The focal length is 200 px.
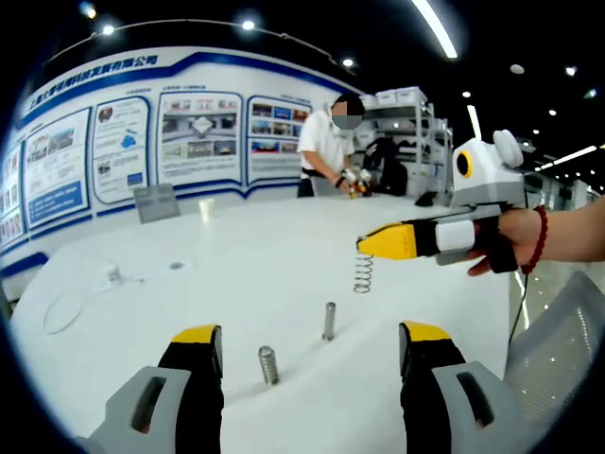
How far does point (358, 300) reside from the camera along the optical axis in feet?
1.03

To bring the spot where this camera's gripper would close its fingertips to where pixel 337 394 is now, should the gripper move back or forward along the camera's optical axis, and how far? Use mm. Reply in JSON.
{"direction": "forward", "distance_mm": 39}

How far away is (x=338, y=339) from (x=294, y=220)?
59.4 centimetres

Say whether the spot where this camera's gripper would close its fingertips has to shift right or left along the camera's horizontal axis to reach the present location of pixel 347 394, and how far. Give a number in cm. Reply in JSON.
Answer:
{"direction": "right", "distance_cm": 3.7}

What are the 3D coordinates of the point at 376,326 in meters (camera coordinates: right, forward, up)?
(0.099, 0.252, -0.135)

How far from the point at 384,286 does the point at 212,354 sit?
338 millimetres

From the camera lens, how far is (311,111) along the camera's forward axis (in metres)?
2.46

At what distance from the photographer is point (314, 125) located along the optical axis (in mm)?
1292

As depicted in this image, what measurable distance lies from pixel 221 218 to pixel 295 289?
62.0 cm

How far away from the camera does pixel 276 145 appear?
7.578 feet

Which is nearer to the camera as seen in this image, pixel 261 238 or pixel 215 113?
pixel 261 238

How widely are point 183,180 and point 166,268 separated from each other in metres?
1.76

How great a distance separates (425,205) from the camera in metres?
1.21

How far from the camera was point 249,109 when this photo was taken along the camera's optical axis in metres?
1.93

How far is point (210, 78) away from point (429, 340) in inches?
98.53

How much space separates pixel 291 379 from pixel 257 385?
1.48 inches

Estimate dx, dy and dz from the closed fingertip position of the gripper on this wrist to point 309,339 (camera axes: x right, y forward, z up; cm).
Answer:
(-0.1, 12.0, -8.1)

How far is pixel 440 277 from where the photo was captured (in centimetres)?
36.4

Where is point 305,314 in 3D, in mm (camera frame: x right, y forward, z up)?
(-3, 283, -123)

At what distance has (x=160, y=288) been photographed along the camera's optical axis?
309 millimetres

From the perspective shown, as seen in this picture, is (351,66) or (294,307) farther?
(351,66)

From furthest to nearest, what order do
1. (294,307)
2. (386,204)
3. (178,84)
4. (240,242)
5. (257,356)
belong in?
(178,84) → (386,204) → (240,242) → (294,307) → (257,356)

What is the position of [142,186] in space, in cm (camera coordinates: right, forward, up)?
(-164.0, 145.5, 45.0)

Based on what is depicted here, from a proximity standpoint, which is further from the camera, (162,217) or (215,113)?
(215,113)

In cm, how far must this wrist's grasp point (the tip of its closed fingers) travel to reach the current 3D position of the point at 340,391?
11.9

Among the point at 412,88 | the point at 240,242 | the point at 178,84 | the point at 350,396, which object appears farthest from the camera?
the point at 412,88

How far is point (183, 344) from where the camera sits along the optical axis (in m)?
0.07
